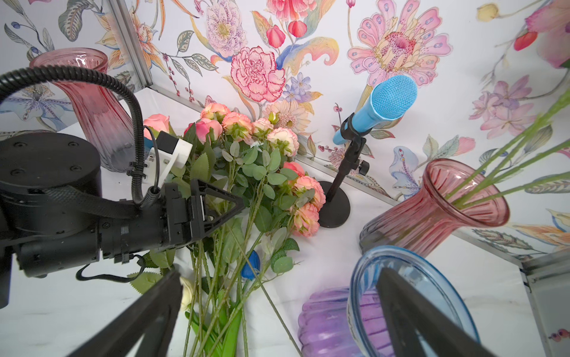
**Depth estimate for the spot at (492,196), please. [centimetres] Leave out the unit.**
25.7

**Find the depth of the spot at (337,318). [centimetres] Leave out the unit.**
23.2

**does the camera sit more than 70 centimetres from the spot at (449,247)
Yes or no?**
No

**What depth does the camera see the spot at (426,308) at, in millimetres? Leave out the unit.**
70

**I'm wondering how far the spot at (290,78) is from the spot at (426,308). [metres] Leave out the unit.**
0.463

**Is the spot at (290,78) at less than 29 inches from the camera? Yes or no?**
Yes

